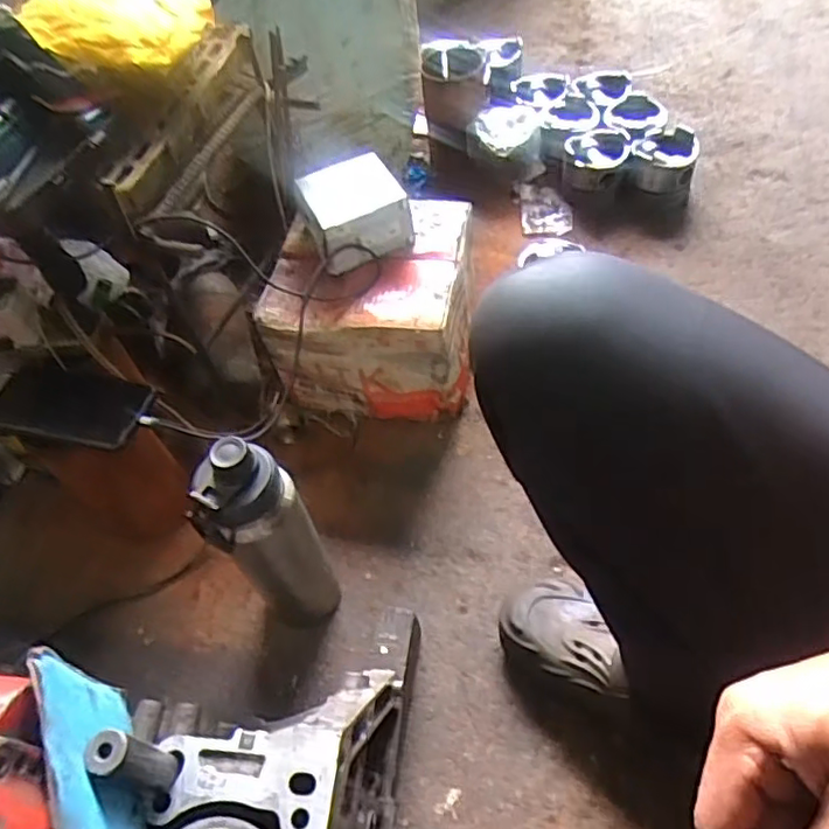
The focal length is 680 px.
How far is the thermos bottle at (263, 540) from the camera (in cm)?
63.6
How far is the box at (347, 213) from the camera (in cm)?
79.4
